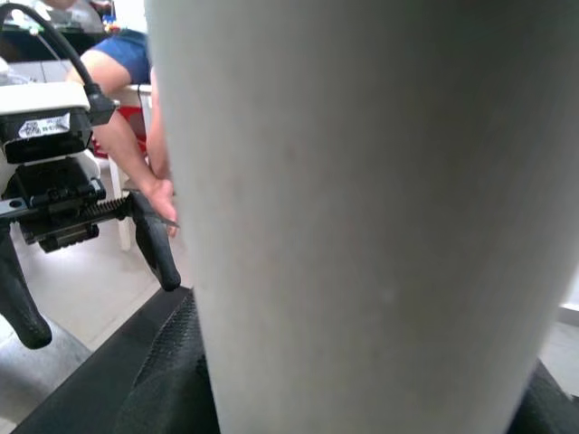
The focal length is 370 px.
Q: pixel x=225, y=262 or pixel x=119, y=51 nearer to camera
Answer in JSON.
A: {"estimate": "pixel x=225, y=262"}
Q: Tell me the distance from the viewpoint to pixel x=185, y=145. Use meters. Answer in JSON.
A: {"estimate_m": 0.056}
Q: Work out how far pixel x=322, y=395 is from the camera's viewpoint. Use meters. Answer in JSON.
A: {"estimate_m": 0.061}
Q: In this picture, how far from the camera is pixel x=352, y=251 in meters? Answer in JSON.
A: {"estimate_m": 0.051}
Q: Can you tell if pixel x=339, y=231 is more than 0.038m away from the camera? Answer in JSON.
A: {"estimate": true}
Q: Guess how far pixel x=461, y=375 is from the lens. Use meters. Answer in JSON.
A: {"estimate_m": 0.058}
